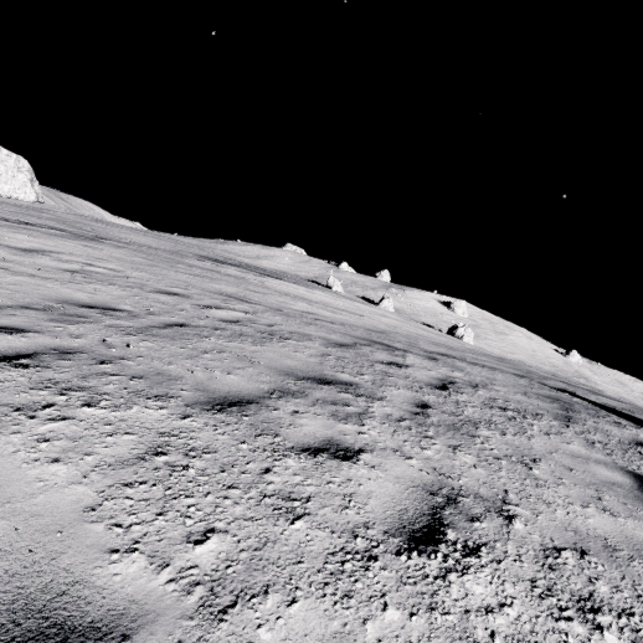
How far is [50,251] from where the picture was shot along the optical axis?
10.4 m

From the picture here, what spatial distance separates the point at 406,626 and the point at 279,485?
1167 mm

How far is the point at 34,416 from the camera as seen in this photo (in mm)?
3065

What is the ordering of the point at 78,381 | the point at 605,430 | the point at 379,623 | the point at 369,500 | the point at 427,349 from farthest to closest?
the point at 427,349 > the point at 605,430 > the point at 78,381 > the point at 369,500 > the point at 379,623

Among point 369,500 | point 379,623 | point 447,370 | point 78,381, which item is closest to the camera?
point 379,623

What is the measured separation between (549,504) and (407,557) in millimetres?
1845

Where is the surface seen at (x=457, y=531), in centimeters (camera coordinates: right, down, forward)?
(96, 148, 285)

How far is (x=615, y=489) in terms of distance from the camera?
14.0 ft

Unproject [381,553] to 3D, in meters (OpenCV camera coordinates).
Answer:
(0.37, 1.43, 2.51)

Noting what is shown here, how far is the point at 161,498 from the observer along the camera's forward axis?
2.54 meters

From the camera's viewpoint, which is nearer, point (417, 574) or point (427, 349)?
point (417, 574)

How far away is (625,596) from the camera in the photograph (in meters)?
2.61

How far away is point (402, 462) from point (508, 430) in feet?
8.05

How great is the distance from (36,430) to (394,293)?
73354mm

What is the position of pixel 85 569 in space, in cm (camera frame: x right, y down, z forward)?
(-115, 120, 199)

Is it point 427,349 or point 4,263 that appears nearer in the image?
point 4,263

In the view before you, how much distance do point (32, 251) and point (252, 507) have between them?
10.4 m

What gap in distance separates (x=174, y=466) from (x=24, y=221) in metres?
16.7

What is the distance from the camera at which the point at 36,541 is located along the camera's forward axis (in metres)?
2.07

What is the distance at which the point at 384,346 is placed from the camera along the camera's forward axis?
8972mm

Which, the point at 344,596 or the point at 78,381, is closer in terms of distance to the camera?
the point at 344,596

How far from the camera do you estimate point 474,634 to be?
2.11m

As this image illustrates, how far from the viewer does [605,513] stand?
3687mm
